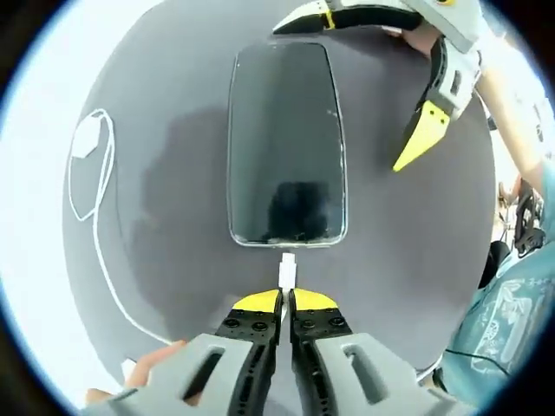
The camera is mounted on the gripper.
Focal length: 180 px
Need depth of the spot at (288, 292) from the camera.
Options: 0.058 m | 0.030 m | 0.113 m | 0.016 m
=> 0.113 m
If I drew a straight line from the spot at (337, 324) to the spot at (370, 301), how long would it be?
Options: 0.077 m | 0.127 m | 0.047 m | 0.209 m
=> 0.077 m
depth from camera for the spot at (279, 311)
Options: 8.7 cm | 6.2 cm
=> 8.7 cm
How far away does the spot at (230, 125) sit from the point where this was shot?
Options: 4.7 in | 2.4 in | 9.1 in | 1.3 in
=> 4.7 in
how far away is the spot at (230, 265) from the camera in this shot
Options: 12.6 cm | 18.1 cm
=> 12.6 cm
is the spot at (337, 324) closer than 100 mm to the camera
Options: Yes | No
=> Yes
